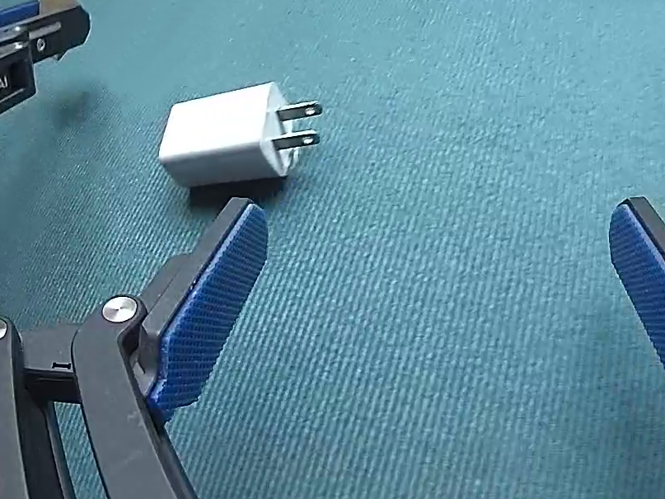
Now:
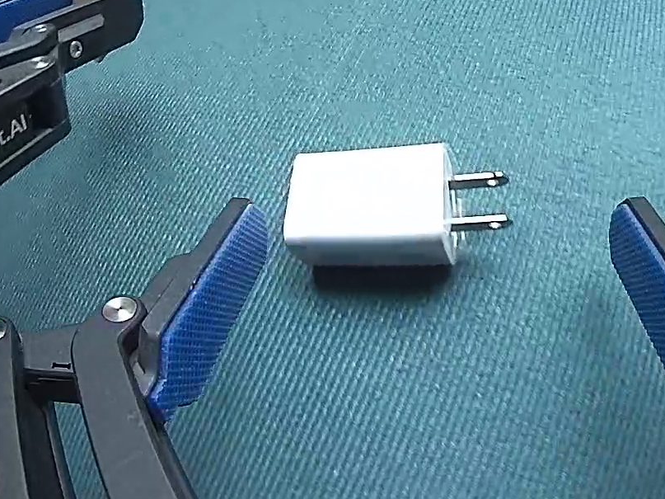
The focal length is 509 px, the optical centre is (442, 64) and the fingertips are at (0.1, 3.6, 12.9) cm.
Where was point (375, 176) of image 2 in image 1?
[223, 110]
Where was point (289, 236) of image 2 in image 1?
[162, 158]
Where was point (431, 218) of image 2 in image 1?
[255, 134]
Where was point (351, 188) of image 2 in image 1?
[206, 120]
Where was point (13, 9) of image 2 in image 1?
out of view
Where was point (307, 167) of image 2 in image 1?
[179, 111]
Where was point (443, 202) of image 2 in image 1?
[270, 125]
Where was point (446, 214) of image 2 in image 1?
[270, 133]
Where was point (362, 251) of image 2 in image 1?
[212, 166]
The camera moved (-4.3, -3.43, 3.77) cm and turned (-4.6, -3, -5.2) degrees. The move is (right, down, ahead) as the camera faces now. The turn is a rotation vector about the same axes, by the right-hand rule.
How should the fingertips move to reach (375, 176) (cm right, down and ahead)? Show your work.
Same point in image 1: (223, 110)
Lens distortion: large, but it has little effect on this depth
Without the rotation = (223, 110) rotated by (4.6, 3, 5.2) degrees = (253, 50)
Disparity in y = 50 - 176 = -126 px
Pixels from centre = 50 - 64 = -14 px
Depth = (focal length * move down - pixels from centre * move ahead) / disparity = (509 * (-3.43) - (-14) * 3.77) / (-126) = (-1745.87 - (-52.78)) / (-126) = -1693.09 / (-126) = 13.4 cm
Right of the camera = (x - centre x) * depth / focal length = (375 - 442) * 13.4 / 509 = -1.8 cm
Down from the camera = (y - centre y) * depth / focal length = (176 - 64) * 13.4 / 509 = 2.9 cm
From the fingertips = (right, down, depth) - fingertips = (-1.8, 2.9, 13.4) - (0.1, 3.6, 12.9) = (-1.9, -0.7, 0.5) cm
Between the fingers? maybe
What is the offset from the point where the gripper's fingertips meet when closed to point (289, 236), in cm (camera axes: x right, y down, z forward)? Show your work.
Same point in image 1: (162, 158)
Lens distortion: large, but it has little effect on this depth
Without the rotation = (162, 158) rotated by (4.6, 3, 5.2) degrees = (193, 91)
Disparity in y = 91 - 236 = -145 px
Pixels from centre = 91 - 64 = 27 px
Depth = (focal length * move down - pixels from centre * move ahead) / disparity = (509 * (-3.43) - 27 * 3.77) / (-145) = (-1745.87 - 101.79) / (-145) = -1847.66 / (-145) = 12.7 cm
Right of the camera ≈ -4.1 cm
Down from the camera ≈ 4.7 cm
From the fingertips = (right, down, depth) - fingertips = (-4.1, 4.7, 12.7) - (0.1, 3.6, 12.9) = (-4.2, 1.1, -0.2) cm
Between the fingers? maybe
